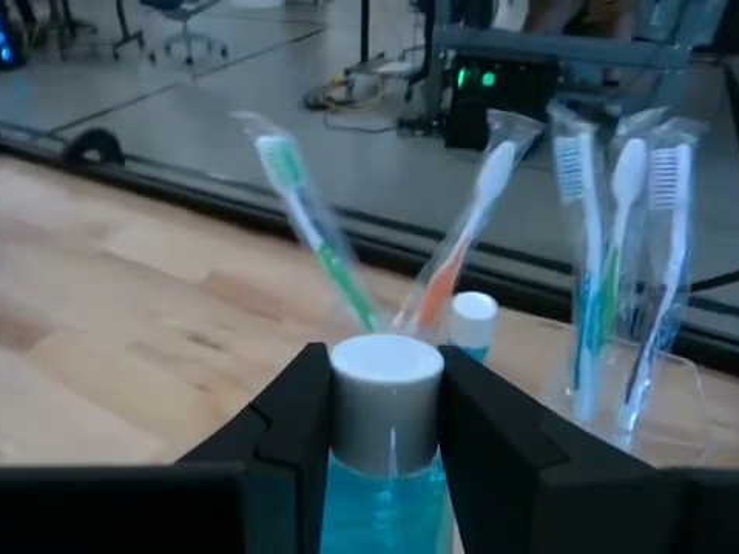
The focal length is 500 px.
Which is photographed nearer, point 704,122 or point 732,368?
point 732,368

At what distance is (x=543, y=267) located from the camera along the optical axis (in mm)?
1963

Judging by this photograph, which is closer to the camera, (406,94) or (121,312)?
(121,312)

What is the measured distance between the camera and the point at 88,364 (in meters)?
0.34

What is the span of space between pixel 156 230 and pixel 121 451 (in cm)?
26.0

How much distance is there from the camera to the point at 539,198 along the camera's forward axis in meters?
2.41

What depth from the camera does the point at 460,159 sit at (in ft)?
9.04

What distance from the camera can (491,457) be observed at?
7.3cm

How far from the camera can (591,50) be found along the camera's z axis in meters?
2.53

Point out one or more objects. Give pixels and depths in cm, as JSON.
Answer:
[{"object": "white cap", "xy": [384, 360], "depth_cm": 9.5}]

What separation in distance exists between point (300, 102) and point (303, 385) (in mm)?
3621

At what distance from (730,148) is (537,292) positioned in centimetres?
320.1

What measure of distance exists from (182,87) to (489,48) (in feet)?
7.61

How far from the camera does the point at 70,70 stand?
4047 mm

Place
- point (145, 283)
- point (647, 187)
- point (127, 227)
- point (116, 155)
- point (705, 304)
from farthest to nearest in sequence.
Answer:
point (705, 304) > point (116, 155) > point (127, 227) > point (145, 283) > point (647, 187)

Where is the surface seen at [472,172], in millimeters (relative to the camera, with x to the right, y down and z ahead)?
(527, -541, 2637)

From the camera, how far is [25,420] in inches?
11.95

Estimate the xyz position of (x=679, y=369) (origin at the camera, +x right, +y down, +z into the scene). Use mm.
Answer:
(217, 65, 366)
